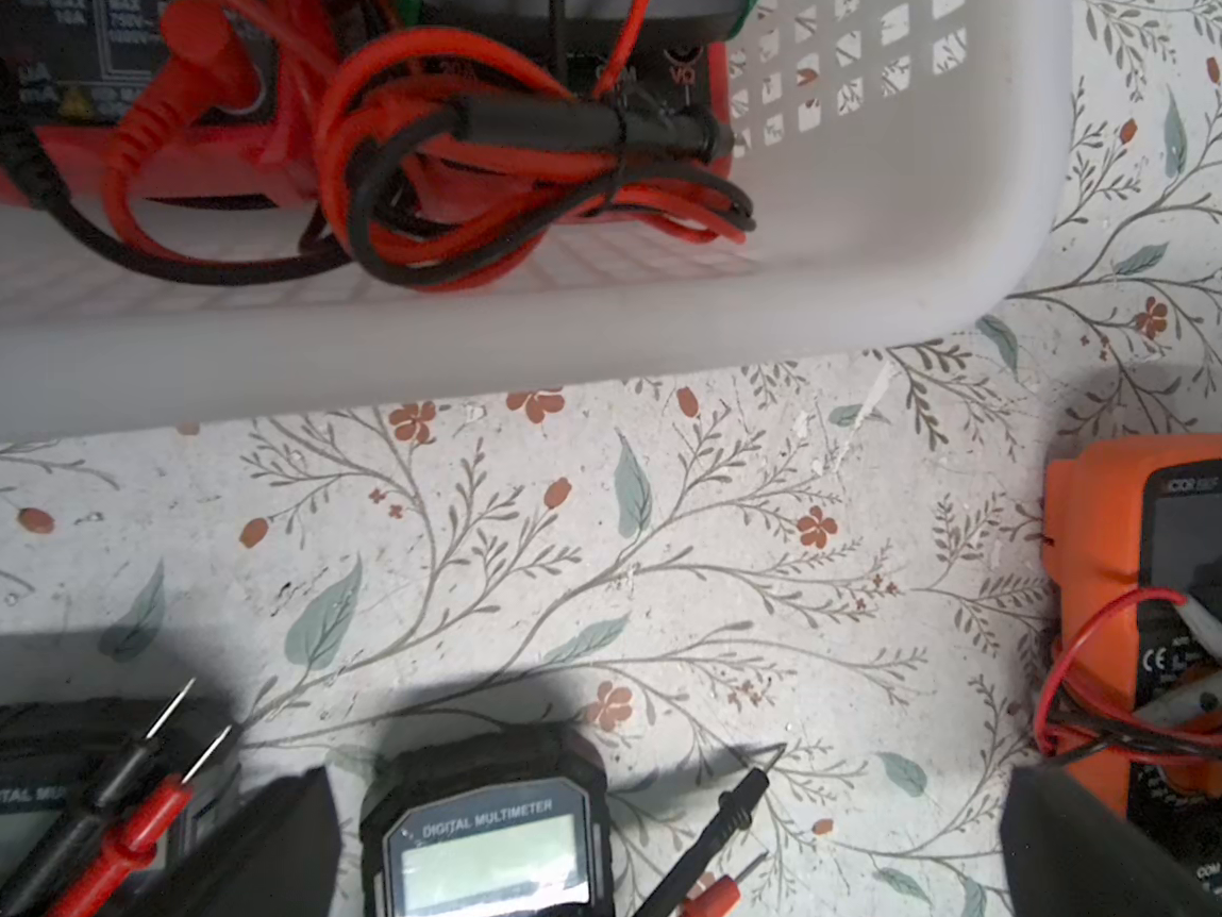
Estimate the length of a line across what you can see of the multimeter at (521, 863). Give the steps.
True size ~ 6.3 cm
Edge pixels: (363, 874), (609, 858)
Apparent size = sqrt((609 - 363)**2 + (874 - 858)**2) = 247 px
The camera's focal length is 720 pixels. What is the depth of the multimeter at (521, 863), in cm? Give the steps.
Depth = focal length * true size / apparent size = 720 * 6.3 / 247 = 18.4 cm
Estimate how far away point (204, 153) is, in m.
0.135
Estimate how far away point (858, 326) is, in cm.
12.8
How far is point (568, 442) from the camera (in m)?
0.217
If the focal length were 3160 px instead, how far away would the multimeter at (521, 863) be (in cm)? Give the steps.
Depth = focal length * true size / apparent size = 3160 * 6.3 / 247 = 80.6 cm
